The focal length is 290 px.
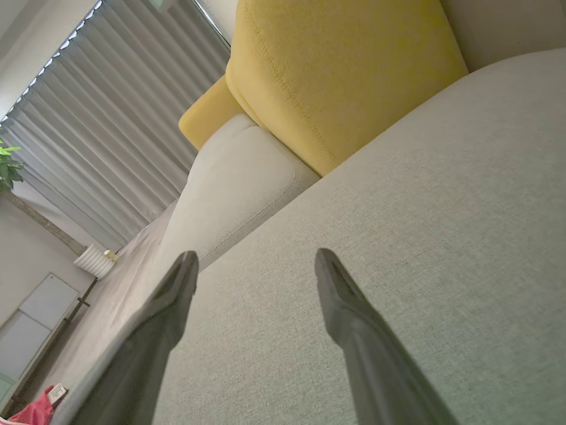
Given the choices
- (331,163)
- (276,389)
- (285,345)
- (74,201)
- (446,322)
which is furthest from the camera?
(74,201)

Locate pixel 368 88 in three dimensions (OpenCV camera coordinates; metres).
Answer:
(0.146, -0.212, 0.534)

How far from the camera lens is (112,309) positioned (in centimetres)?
206.3

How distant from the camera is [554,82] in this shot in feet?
0.982

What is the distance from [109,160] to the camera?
358.1 cm

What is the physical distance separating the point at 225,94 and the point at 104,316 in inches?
84.90

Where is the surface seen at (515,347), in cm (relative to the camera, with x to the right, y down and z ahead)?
(12.2, 7.1, 15.5)

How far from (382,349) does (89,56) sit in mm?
4221

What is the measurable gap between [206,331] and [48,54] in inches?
164.22

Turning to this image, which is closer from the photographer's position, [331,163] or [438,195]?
[438,195]

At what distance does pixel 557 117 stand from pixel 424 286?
0.189 metres

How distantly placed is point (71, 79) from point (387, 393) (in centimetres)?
430.5

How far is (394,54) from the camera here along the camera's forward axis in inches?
20.54

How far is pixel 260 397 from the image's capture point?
0.214 metres

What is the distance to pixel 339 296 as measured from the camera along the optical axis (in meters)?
0.086

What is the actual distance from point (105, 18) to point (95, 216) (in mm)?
2377

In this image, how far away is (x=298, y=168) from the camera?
28.00 inches

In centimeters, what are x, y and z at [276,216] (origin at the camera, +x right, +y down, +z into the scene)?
(-1.2, 0.8, 46.9)

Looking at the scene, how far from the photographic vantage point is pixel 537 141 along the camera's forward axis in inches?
9.87

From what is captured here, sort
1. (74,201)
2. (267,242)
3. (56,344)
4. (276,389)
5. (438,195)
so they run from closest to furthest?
(276,389), (438,195), (267,242), (56,344), (74,201)

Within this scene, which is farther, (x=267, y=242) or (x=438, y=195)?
(x=267, y=242)

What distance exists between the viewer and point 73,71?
125.40 inches

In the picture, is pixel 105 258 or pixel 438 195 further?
pixel 105 258
